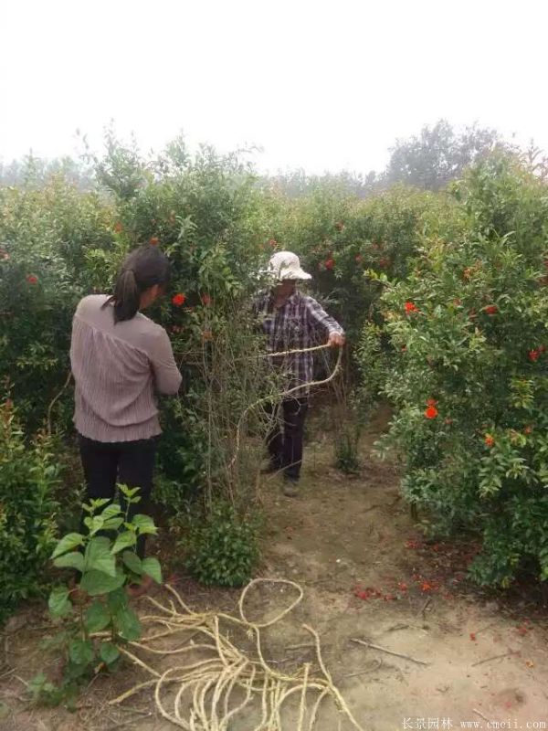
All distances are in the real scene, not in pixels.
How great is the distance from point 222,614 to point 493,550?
149cm

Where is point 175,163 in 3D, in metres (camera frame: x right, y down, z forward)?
(-0.59, -1.21, 3.42)

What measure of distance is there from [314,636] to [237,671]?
487 mm

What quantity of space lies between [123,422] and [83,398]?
0.80 ft

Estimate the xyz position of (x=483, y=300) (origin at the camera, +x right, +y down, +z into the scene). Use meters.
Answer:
(1.12, -0.35, 3.07)

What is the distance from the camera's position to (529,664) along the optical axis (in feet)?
9.00

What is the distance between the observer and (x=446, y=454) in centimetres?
350

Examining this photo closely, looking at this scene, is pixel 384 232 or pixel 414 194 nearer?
pixel 384 232

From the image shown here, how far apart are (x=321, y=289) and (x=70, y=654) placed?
5.16m

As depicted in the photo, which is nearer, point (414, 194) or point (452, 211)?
point (452, 211)

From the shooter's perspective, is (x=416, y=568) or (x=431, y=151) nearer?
(x=416, y=568)

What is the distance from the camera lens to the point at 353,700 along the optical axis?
2.52 metres

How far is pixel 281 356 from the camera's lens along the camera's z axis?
4.55 m

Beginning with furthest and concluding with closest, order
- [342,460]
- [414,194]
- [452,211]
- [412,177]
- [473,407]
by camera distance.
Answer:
1. [412,177]
2. [414,194]
3. [342,460]
4. [452,211]
5. [473,407]

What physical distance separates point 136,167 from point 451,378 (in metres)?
2.20

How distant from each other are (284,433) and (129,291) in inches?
95.2

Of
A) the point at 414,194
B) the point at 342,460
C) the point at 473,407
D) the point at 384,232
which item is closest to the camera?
the point at 473,407

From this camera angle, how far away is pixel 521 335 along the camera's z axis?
3008 mm

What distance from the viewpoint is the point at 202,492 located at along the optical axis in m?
3.65

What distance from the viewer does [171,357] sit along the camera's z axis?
2.90m

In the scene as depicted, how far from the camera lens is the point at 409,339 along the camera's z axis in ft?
10.3

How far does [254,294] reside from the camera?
12.0 feet

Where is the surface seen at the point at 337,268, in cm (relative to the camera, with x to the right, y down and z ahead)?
(73, -112, 661)
